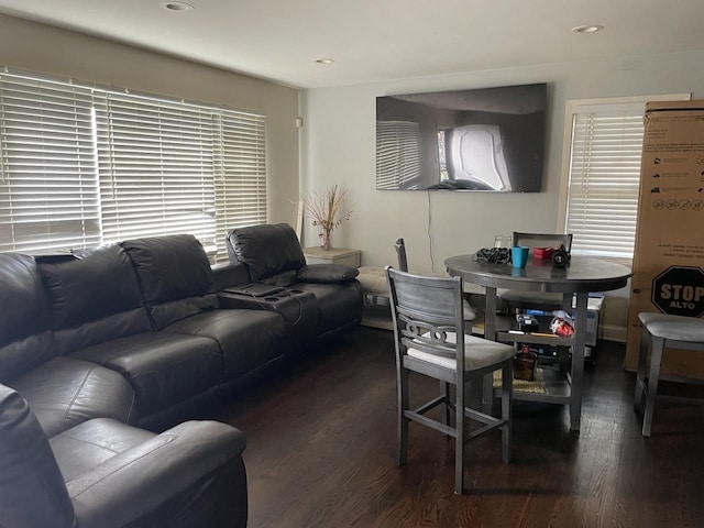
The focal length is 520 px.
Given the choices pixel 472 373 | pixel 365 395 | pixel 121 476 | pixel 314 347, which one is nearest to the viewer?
pixel 121 476

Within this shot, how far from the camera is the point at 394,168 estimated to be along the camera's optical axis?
5184mm

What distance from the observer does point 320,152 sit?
569cm

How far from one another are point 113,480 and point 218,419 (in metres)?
1.67

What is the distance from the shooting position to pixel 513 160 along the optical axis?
14.9 feet

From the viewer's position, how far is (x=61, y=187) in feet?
11.5

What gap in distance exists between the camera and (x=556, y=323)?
3209 mm

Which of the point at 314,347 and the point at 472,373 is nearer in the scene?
the point at 472,373

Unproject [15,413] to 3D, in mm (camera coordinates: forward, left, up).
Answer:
(1070, 691, -307)

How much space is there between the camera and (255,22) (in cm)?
322

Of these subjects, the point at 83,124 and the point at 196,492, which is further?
the point at 83,124

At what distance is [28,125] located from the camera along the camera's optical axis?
3.29 meters

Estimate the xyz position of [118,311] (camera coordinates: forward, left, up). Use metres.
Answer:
(3.13, 1.41, -0.29)

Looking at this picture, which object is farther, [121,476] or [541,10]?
[541,10]

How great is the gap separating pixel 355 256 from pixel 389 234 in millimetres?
436

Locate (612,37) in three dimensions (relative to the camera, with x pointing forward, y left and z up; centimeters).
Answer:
(356, -178, 155)

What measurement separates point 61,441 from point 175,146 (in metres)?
3.00

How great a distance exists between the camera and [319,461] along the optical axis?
2559 mm

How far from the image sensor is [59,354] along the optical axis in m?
2.76

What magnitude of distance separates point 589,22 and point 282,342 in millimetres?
2805

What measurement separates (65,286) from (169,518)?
1841mm

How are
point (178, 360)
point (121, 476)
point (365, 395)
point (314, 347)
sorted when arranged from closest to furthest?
point (121, 476), point (178, 360), point (365, 395), point (314, 347)

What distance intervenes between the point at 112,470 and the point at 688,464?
257 centimetres
